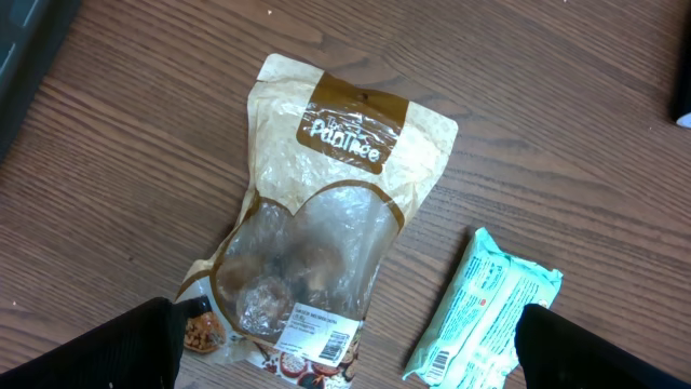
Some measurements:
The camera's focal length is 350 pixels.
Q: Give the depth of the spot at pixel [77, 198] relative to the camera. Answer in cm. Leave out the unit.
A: 25.8
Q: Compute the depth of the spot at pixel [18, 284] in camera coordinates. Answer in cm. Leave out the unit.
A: 25.6
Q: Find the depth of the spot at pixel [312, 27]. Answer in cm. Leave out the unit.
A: 27.0
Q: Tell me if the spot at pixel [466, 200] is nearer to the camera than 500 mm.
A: yes
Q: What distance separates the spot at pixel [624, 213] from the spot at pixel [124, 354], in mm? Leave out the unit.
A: 356
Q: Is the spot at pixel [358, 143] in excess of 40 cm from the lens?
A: no
